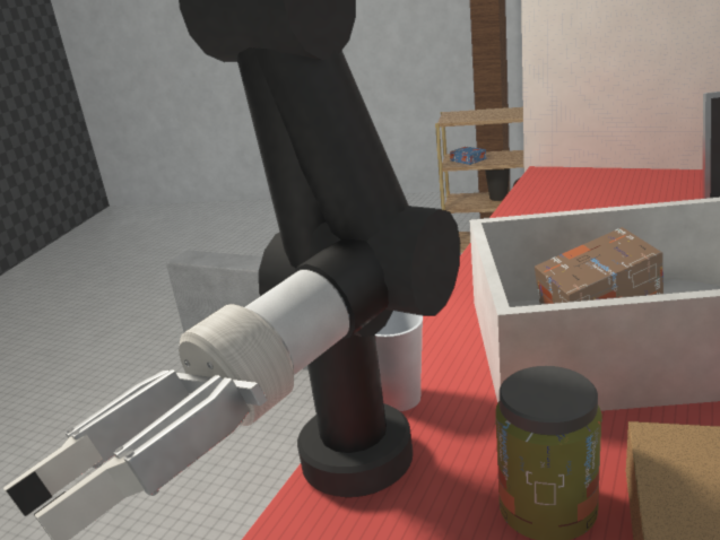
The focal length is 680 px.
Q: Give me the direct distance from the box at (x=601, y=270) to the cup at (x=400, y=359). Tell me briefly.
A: Close to 25.4 centimeters.
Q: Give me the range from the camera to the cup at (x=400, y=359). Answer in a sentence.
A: The cup at (x=400, y=359) sits about 68.8 centimeters away.
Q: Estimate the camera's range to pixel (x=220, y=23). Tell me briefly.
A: 45.7 centimeters or so.
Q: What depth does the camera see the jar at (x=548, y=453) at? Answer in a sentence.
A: The jar at (x=548, y=453) sits about 49.4 centimeters away.
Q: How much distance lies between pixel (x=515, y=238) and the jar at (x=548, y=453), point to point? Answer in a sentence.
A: I'd say 41.9 centimeters.
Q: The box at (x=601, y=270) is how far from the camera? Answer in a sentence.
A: That's 75.2 centimeters.
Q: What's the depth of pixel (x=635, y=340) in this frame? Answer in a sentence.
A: Pixel (x=635, y=340) sits about 64.5 centimeters away.
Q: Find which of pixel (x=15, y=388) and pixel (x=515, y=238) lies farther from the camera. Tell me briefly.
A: Looks like pixel (x=15, y=388).
